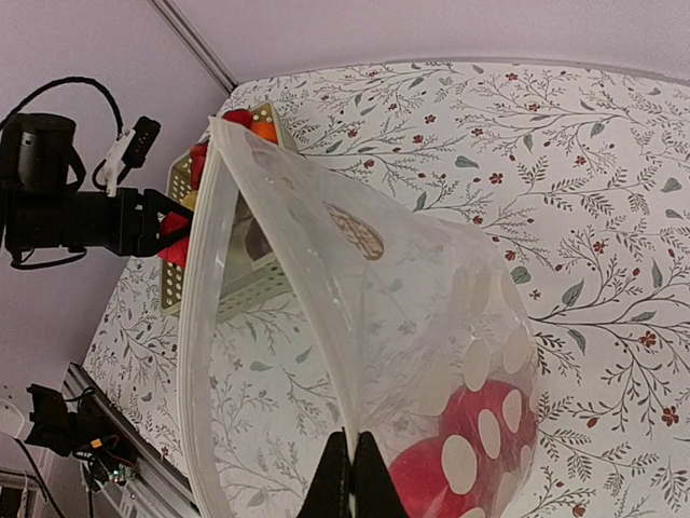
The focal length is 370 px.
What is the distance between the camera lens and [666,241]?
279mm

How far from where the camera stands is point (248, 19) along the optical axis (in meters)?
0.605

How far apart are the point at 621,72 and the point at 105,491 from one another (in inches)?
39.78

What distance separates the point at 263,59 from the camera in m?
0.699

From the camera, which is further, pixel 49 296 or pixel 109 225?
pixel 49 296

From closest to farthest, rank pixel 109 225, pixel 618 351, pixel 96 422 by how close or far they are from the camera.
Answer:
1. pixel 618 351
2. pixel 109 225
3. pixel 96 422

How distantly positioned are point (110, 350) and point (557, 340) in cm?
66.6

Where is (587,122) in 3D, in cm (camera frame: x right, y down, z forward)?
(30.4, -17.0, 37.5)

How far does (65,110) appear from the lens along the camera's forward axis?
503 millimetres

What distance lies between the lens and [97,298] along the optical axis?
631 mm

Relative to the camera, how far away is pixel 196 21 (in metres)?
0.636

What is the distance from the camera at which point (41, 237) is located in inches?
10.03

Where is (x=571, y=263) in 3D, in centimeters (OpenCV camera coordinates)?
(22.4, 0.7, 31.9)

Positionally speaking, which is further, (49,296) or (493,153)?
(49,296)

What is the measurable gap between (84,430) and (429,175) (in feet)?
1.993

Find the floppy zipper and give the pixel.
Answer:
(192, 325)

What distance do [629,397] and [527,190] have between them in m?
0.242

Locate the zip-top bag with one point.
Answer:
(431,291)

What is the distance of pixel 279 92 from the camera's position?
2.214 feet
